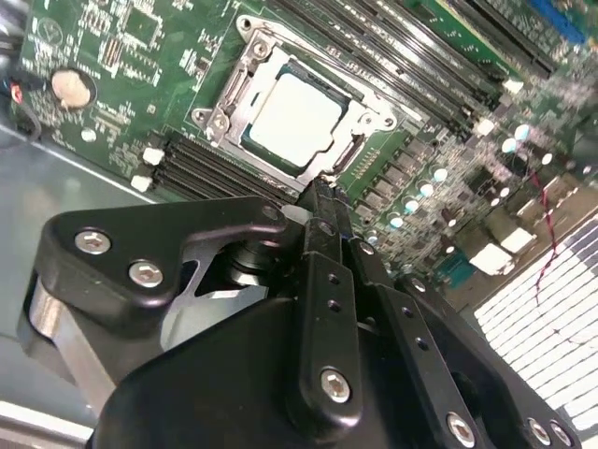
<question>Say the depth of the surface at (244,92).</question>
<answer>20.0 cm</answer>
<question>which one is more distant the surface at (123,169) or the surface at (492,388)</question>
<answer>the surface at (123,169)</answer>
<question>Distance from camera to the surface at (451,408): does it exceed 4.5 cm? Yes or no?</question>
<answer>yes</answer>
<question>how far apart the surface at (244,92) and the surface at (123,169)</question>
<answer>9.5 cm</answer>
